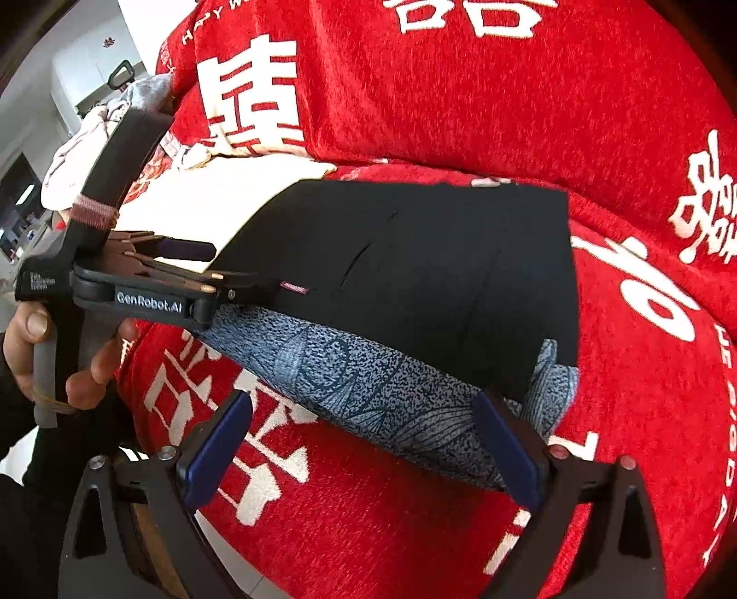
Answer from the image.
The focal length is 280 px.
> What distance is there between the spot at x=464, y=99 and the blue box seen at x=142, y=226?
I don't see a blue box.
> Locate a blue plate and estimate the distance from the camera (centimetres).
No blue plate in view, so I can't say.
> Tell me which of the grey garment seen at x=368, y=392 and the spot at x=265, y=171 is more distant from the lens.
The spot at x=265, y=171
